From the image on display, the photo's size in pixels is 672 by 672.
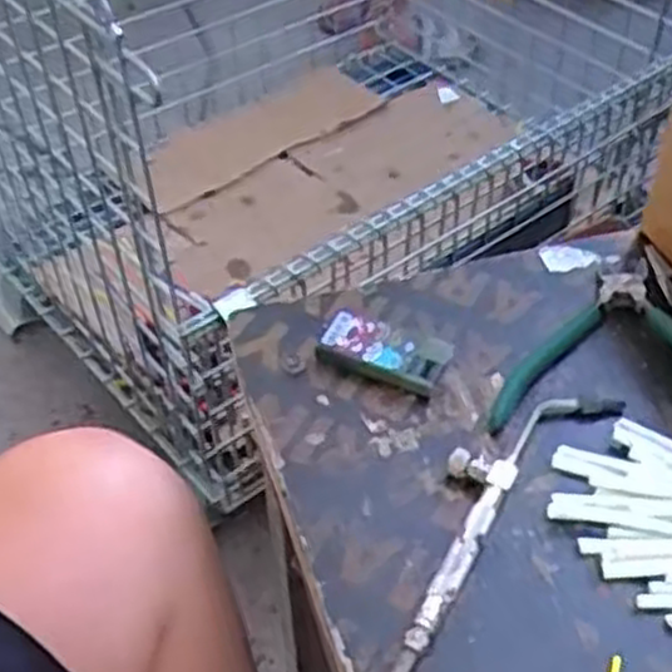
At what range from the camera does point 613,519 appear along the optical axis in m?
0.42

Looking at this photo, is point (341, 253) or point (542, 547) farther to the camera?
point (341, 253)

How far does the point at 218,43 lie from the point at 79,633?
1.14 metres

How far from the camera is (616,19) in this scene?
50.06 inches

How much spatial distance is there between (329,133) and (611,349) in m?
0.93

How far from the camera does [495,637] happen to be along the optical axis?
0.40 meters

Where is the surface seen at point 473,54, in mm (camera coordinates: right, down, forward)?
(235, -479, 1590)

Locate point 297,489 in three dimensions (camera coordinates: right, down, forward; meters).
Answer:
(-0.018, 0.073, 0.447)

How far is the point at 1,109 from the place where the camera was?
1.07 meters

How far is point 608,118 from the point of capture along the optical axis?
41.39 inches

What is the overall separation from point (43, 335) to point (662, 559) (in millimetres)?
1027

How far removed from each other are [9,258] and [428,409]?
36.37 inches

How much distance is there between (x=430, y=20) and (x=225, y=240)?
0.57m

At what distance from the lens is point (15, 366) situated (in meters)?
1.27

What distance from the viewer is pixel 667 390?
48.3cm

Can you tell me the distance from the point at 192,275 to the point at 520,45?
58.5 centimetres

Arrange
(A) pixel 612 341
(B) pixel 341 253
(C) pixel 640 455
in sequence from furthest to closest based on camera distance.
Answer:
1. (B) pixel 341 253
2. (A) pixel 612 341
3. (C) pixel 640 455

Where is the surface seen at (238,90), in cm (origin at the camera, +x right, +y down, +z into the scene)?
(-15.2, -38.7, 149.7)

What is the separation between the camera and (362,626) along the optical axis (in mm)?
396

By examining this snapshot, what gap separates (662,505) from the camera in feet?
1.39

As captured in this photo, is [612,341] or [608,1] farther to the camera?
[608,1]

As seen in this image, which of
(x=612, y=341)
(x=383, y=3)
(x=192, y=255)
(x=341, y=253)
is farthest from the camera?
(x=383, y=3)
